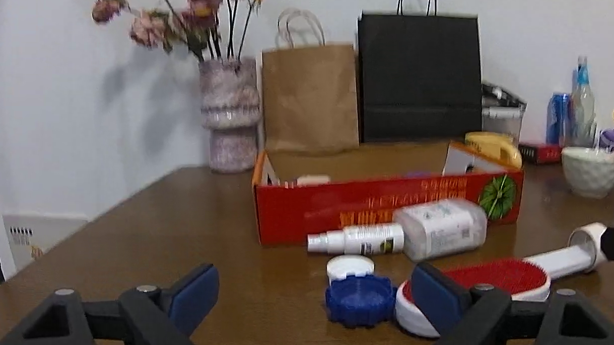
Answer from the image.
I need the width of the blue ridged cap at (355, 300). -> 5.0 centimeters
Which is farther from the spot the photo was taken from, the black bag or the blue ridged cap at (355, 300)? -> the black bag
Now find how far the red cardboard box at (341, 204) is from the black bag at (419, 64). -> 44.4 centimeters
